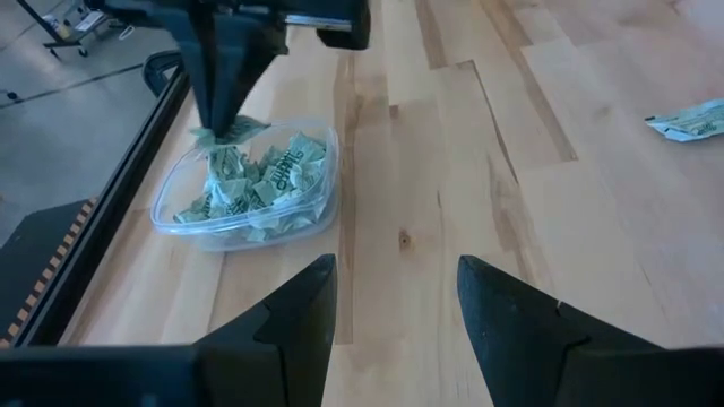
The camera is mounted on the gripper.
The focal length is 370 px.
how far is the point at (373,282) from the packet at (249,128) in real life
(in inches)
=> Roughly 5.4 in
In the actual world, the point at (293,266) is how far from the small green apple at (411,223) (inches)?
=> Not in this picture
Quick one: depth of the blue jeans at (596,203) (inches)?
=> Not visible
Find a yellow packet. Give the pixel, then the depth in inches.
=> No yellow packet in this image
